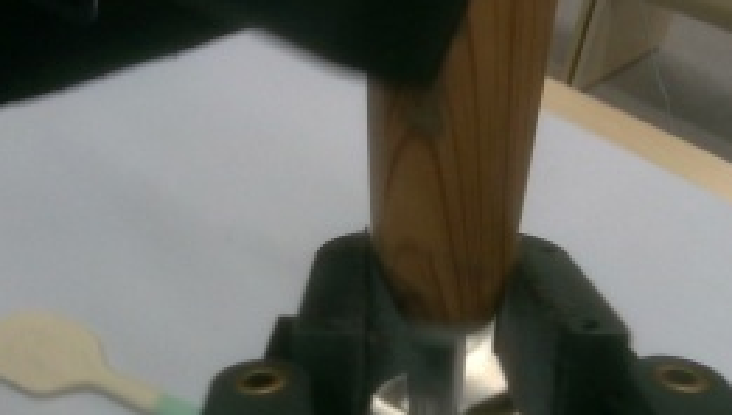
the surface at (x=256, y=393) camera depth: 7 cm.
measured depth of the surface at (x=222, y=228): 38 cm.
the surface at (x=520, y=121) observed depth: 8 cm.
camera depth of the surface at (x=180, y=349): 31 cm.
